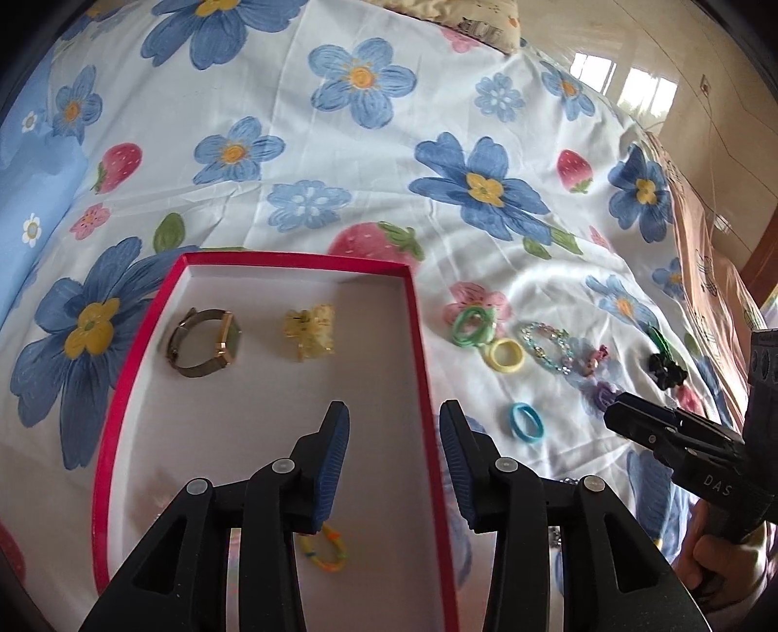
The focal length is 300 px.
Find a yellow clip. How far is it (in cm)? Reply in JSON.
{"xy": [311, 333], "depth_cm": 20.3}
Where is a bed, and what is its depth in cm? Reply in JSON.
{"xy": [341, 161], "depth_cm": 41.4}
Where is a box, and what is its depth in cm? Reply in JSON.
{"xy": [146, 370], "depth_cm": 16.7}
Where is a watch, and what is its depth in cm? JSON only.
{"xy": [207, 343], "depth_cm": 19.9}
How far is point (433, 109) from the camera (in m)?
0.414
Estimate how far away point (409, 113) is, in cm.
40.5
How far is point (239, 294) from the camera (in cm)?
23.2
